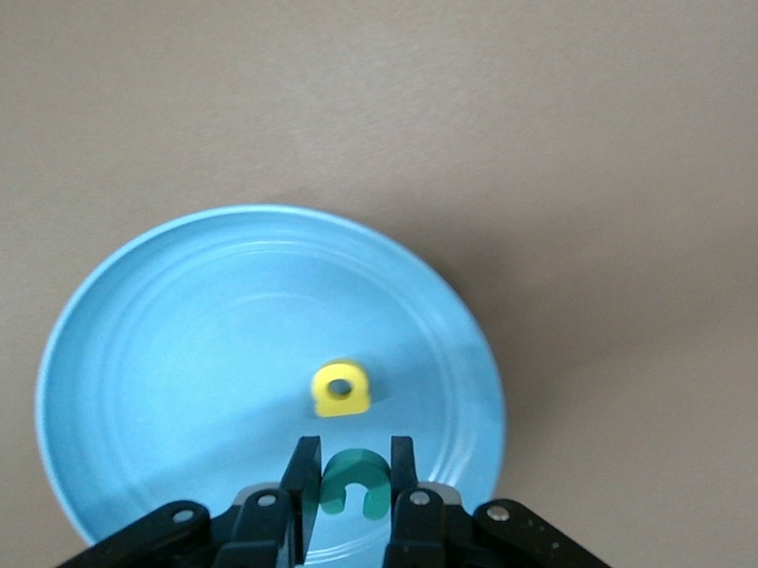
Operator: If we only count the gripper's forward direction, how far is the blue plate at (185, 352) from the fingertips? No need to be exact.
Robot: Roughly 0.05 metres ahead of the tips.
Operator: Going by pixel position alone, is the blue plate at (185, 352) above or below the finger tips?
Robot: The blue plate at (185, 352) appears above the finger tips in the picture.
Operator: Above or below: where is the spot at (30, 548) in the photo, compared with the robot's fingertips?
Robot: The spot at (30, 548) appears below the robot's fingertips in the photo.
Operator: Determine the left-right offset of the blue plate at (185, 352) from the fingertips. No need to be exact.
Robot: Close to 0.08 metres to the left.
